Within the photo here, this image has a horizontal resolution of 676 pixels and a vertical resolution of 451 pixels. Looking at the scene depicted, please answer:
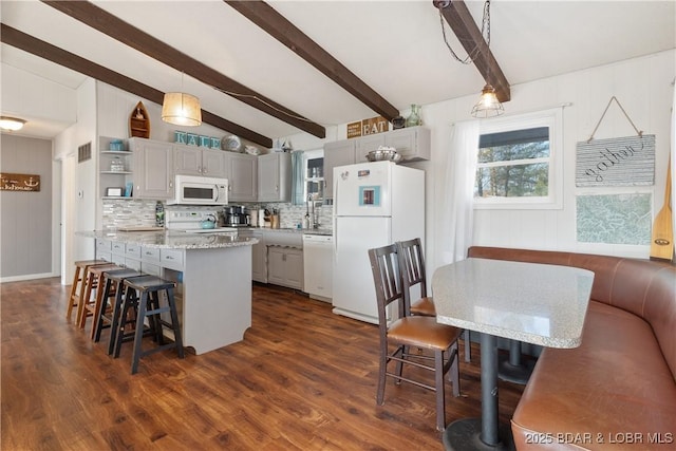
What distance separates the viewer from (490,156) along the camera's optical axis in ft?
11.5

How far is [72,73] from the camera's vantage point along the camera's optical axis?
447 centimetres

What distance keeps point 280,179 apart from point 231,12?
8.85 feet

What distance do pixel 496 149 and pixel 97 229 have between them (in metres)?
5.03

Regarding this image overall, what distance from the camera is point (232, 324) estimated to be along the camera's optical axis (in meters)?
2.91

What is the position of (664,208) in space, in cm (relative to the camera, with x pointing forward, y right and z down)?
(247, 242, -13)

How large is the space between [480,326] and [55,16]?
15.3ft

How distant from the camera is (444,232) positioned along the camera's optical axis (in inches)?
143

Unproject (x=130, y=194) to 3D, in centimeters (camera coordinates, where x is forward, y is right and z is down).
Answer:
(459, -285, -42)

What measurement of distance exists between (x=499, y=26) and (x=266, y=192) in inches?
158

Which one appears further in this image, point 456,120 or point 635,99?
point 456,120

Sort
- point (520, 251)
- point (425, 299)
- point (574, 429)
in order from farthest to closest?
point (520, 251) → point (425, 299) → point (574, 429)

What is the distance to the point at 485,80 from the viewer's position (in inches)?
123

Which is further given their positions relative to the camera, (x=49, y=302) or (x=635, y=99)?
(x=49, y=302)

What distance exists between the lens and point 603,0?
7.24 feet

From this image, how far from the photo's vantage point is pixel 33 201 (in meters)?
5.56

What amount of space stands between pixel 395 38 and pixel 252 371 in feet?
9.52

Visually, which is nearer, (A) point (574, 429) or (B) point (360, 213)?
(A) point (574, 429)

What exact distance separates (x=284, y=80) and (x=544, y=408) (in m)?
3.85

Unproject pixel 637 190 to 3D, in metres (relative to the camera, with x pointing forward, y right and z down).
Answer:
(2.66, 2.39, -0.28)

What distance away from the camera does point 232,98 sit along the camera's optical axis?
4676 mm

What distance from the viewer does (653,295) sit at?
2.04 m

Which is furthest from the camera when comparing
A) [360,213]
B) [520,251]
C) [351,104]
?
[351,104]
